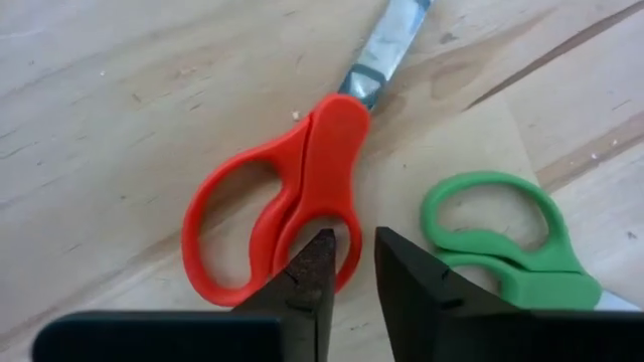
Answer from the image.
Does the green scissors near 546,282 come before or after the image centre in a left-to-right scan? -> After.
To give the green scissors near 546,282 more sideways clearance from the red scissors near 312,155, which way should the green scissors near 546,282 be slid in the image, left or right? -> Right.
